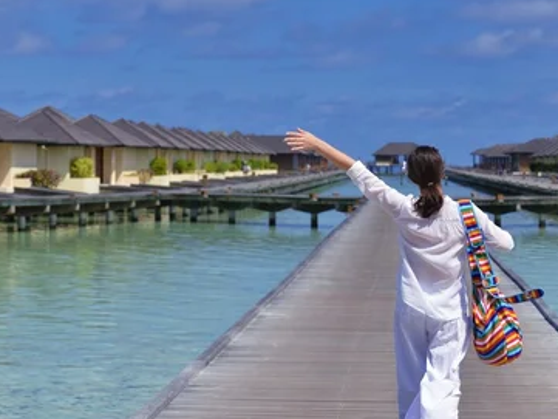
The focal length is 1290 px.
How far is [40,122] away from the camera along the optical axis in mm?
49771

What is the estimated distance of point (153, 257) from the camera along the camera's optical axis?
105 ft

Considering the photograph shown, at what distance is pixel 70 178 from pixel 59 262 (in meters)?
20.5

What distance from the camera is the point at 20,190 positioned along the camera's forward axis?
152ft

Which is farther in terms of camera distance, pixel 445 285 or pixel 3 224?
pixel 3 224

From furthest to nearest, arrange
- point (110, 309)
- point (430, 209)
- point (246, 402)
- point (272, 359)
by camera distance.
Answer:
point (110, 309)
point (272, 359)
point (246, 402)
point (430, 209)

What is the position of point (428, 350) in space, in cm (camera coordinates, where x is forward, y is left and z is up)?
(691, -81, -76)

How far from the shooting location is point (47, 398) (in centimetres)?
1318

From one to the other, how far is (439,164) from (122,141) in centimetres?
4924

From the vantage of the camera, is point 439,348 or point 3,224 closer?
point 439,348

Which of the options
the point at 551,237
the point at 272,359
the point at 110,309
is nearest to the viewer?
the point at 272,359

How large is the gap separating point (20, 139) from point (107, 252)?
42.0ft

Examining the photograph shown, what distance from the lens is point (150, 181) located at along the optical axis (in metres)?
64.1

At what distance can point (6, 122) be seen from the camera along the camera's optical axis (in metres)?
46.4

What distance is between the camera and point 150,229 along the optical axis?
4473 cm

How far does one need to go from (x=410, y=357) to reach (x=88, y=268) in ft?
73.2

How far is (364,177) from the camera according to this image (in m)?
6.93

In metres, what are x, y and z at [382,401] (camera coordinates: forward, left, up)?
(9.63, -0.78, -1.44)

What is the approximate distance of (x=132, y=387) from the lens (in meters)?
14.0

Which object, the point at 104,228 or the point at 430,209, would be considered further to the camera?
the point at 104,228

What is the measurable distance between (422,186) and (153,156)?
61.0m

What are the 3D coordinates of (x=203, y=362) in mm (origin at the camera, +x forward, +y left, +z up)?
(10933, 643, -1298)

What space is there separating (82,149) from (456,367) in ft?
154
